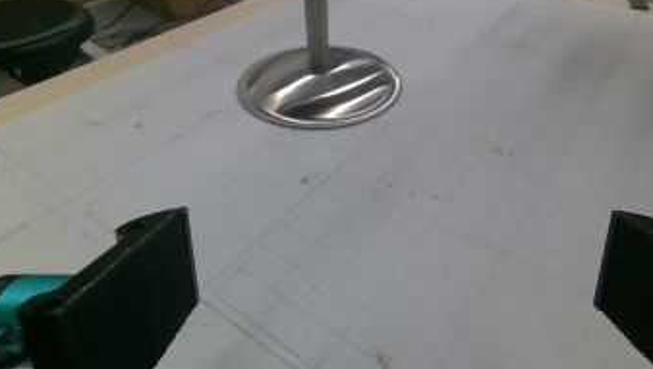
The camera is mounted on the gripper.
Prompt: Does the spot at 132,354 lie beyond 20 cm of the camera? (Y/N)
Response: N

Prompt: Verify: the spot at 586,327 has smaller depth from the camera than the spot at 541,78. (Y/N)
Response: Y

Prompt: What's the z-distance of the spot at 167,95 from the camera? A rough figure will do. Tell me briefly.
Response: The spot at 167,95 sits about 39 cm away.

Prompt: Please determine how far apart the spot at 167,95 and the spot at 132,354 are. A rough figure will do. Tell me briefly.
Response: Just about 35 cm.

Prompt: Distance from camera to the spot at 6,103: does it exceed 73 cm? (Y/N)
Response: N

